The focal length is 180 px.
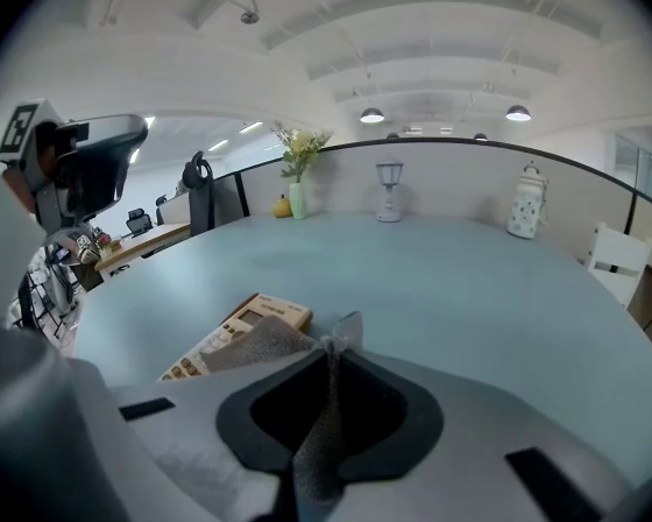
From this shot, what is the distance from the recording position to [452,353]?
115mm

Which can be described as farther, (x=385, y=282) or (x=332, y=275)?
(x=332, y=275)

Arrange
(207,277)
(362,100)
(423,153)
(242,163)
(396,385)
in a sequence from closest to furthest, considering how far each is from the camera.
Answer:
(396,385), (207,277), (423,153), (362,100), (242,163)

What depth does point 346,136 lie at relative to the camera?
193.61 inches

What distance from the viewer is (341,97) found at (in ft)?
12.499

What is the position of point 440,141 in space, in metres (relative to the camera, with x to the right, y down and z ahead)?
(0.342, -0.365, 0.410)

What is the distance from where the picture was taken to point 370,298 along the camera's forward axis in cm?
19.6

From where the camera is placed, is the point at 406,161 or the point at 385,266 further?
the point at 406,161

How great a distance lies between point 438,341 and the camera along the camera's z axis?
0.422 ft

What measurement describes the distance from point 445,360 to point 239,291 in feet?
0.835

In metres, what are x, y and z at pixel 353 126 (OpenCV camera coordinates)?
(0.870, -4.562, 5.052)

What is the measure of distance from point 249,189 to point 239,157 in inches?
218.59

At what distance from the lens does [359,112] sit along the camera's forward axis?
4.497m

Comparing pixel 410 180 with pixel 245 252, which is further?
pixel 410 180

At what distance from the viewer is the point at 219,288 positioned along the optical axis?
250mm

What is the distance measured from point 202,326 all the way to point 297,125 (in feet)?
14.284

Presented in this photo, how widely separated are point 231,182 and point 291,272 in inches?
35.48

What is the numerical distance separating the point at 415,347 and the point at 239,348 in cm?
14.7

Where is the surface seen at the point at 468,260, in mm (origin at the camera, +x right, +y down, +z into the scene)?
(240, -1, 244)

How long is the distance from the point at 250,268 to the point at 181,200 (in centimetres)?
161.1

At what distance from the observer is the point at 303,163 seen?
1.786 feet

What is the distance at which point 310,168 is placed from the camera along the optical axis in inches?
25.61

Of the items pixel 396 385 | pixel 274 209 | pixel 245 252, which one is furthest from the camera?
pixel 274 209
